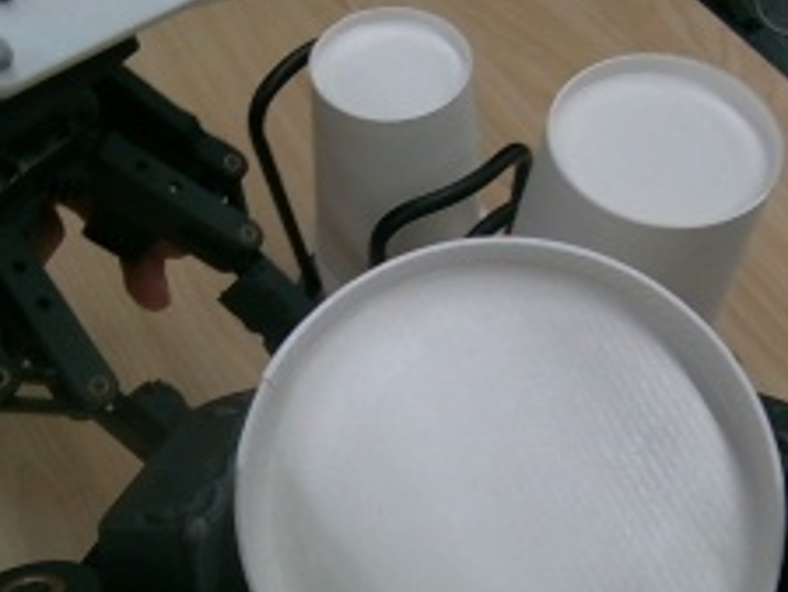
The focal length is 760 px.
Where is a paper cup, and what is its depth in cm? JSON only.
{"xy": [509, 509], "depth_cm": 7.4}
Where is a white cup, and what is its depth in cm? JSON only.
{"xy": [397, 148], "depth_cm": 24.9}
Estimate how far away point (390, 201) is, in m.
0.27
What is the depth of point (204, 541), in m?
0.07
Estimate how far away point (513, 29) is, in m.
0.47
